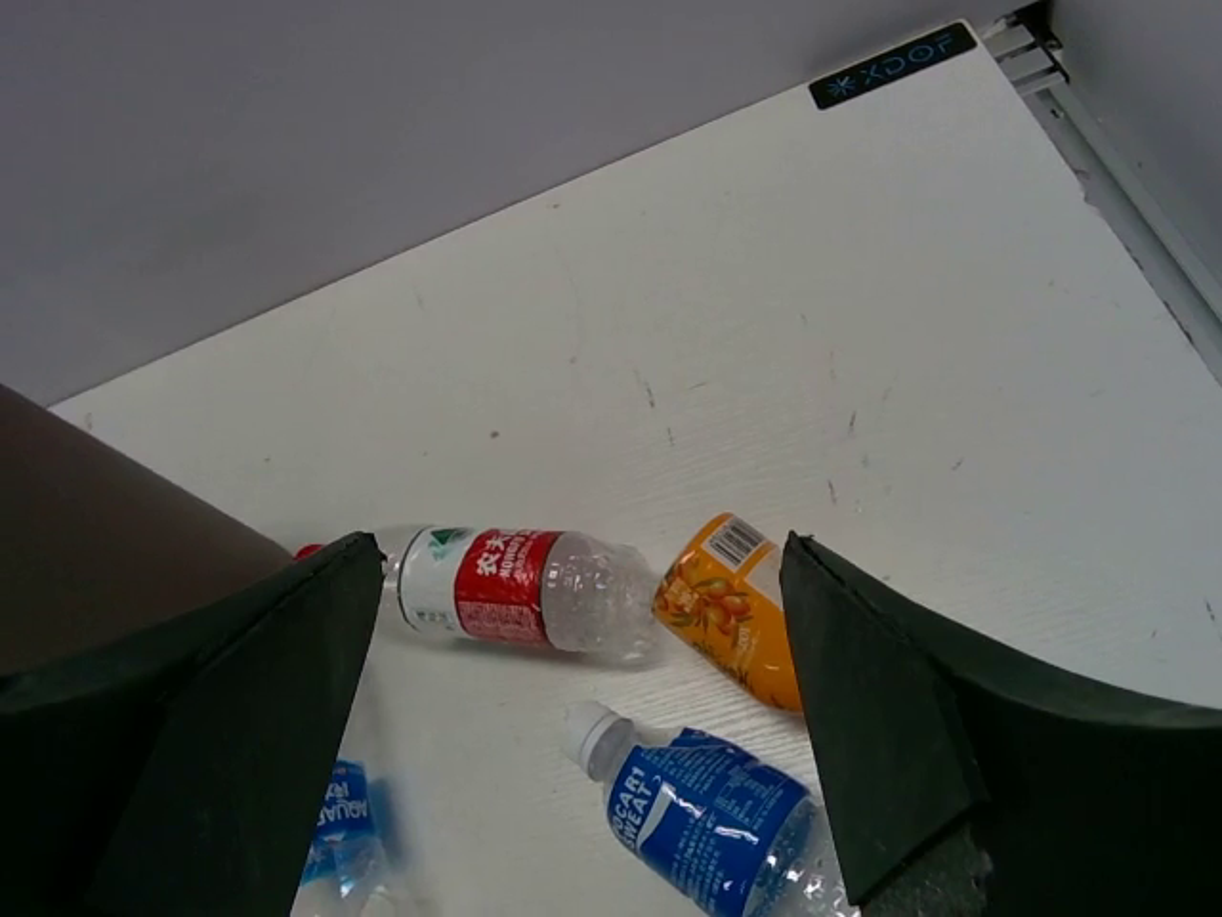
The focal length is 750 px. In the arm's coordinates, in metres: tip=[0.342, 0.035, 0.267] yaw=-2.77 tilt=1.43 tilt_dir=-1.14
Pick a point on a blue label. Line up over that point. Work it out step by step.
Blue label: at (697, 807)
Where the gripper would land: (803, 758)
Error right in the image ≈ -0.034 m
Error up in the image ≈ -0.026 m
Image right, in the arm's axes = (cos(yaw), sin(yaw)) = (cos(-2.77), sin(-2.77)) = (-0.932, -0.363)
Image up, in the arm's axes = (-sin(yaw), cos(yaw)) = (0.363, -0.932)
Move = error right × image right + error up × image up = -0.034 × (-0.932, -0.363) + (-0.026) × (0.363, -0.932) = (0.022, 0.037) m
Target = tip + move = (0.342, 0.035) + (0.022, 0.037) = (0.364, 0.072) m
Distance to move = √(0.022² + 0.037²) = 0.043 m
Lined up to begin with (within 0.02 m)? 0.043 ≥ 0.02, so no
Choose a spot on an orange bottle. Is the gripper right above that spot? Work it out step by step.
Orange bottle: at (718, 593)
Where the gripper would land: (803, 758)
Error right in the image ≈ -0.016 m
Error up in the image ≈ 0.058 m
Image right, in the arm's axes = (cos(yaw), sin(yaw)) = (cos(-2.77), sin(-2.77)) = (-0.932, -0.363)
Image up, in the arm's axes = (-sin(yaw), cos(yaw)) = (0.363, -0.932)
Move = error right × image right + error up × image up = -0.016 × (-0.932, -0.363) + 0.058 × (0.363, -0.932) = (0.036, -0.048) m
Target = tip + move = (0.342, 0.035) + (0.036, -0.048) = (0.378, -0.013) m
Distance to move = √(0.036² + (-0.048)²) = 0.060 m
Lined up (within 0.02 m)? 0.060 ≥ 0.02, so no
